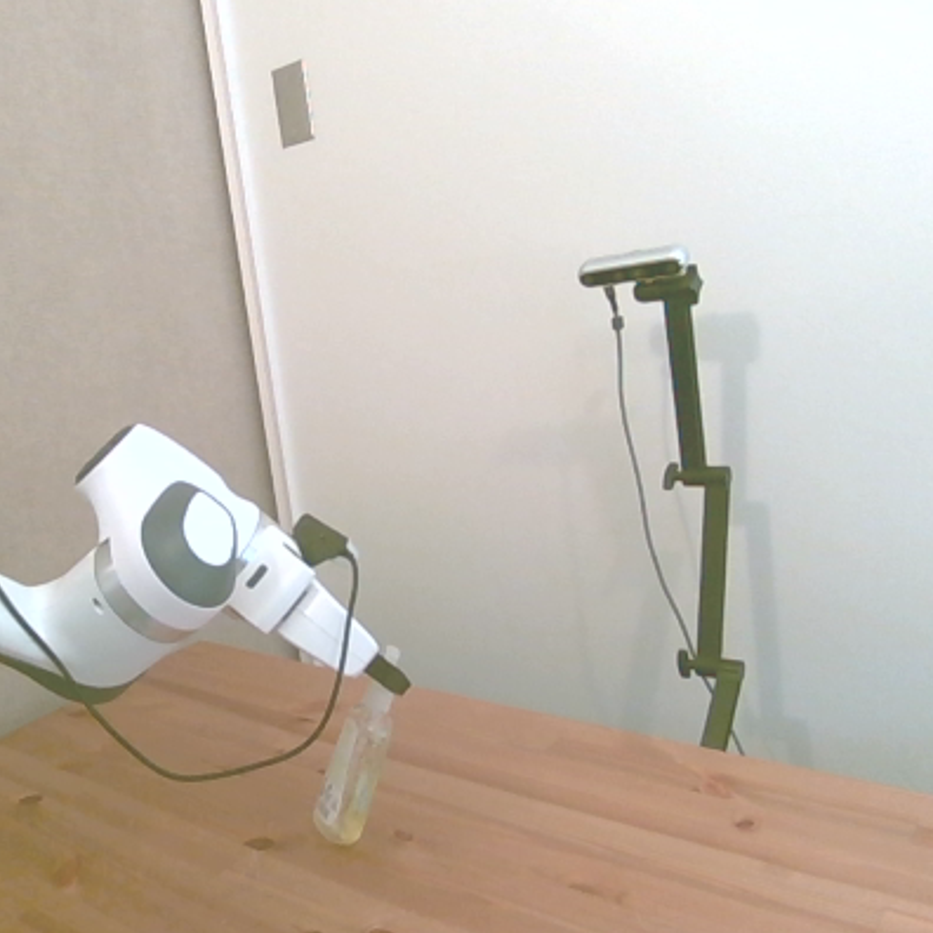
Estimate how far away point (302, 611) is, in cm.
72.5
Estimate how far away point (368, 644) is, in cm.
73.7
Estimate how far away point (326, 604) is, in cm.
72.4
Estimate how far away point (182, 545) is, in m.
0.642
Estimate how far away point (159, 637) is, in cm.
66.6
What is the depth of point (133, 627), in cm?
65.7
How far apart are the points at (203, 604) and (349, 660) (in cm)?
14.0
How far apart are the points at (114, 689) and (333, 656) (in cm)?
16.8
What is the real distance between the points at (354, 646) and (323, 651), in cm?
2.5
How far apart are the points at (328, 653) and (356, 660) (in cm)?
2.5
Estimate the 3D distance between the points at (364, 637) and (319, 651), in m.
0.037
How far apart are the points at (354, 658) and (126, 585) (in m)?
0.194
